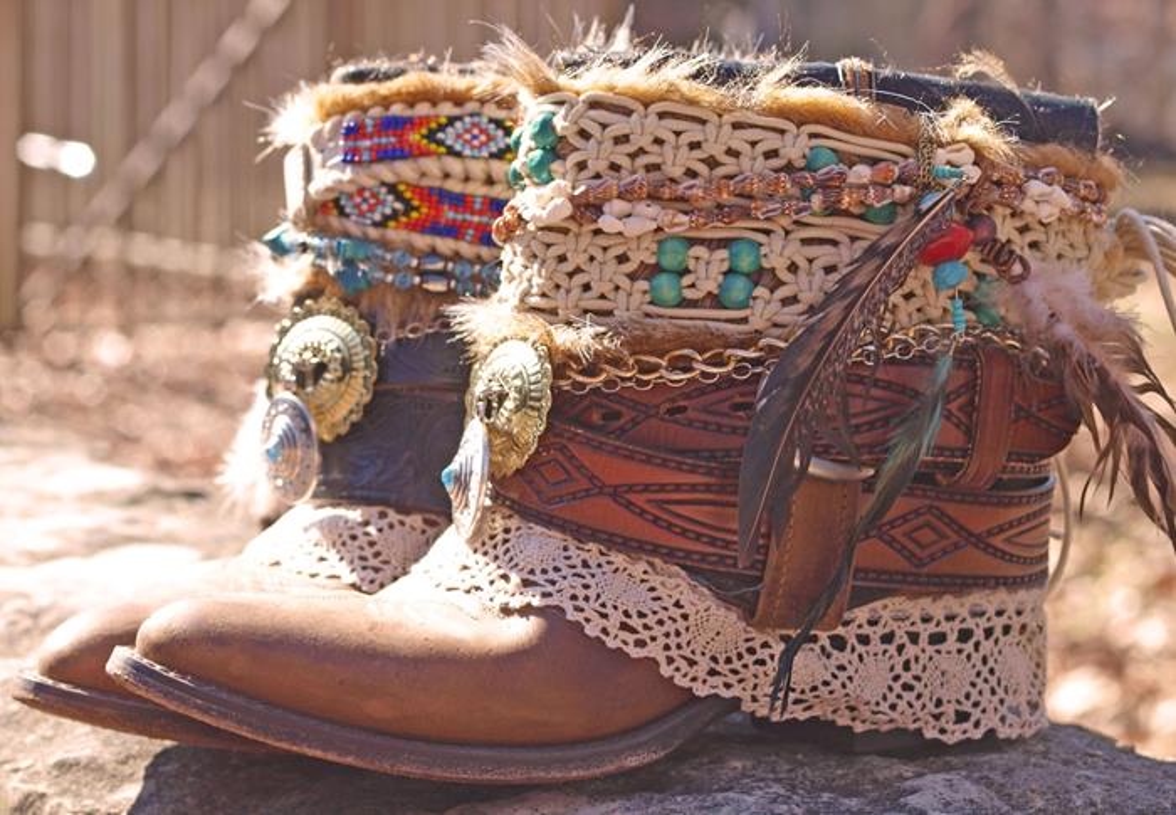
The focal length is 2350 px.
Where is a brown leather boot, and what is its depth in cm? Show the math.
Position in the image: (341, 363)
Edges: (170, 736), (467, 71)
Size in the image = √((467 − 170)² + (736 − 71)²) = 728 px
Physical size ≈ 21.9 cm
Depth = focal length × physical size ÷ size in the image = 2350 × 21.9 ÷ 728 = 70.7 cm
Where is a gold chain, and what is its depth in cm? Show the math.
Position in the image: (763, 358)
Edges: (555, 382), (1042, 352)
Size in the image = √((1042 − 555)² + (382 − 352)²) = 488 px
Physical size ≈ 12.8 cm
Depth = focal length × physical size ÷ size in the image = 2350 × 12.8 ÷ 488 = 61.6 cm
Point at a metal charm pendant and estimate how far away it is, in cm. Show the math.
Position in the image: (325, 363)
Edges: (311, 301), (340, 434)
Size in the image = √((340 − 311)² + (434 − 301)²) = 136 px
Physical size ≈ 4.1 cm
Depth = focal length × physical size ÷ size in the image = 2350 × 4.1 ÷ 136 = 70.8 cm
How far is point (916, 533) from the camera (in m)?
0.632
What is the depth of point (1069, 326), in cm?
63.0
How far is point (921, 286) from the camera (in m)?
0.625
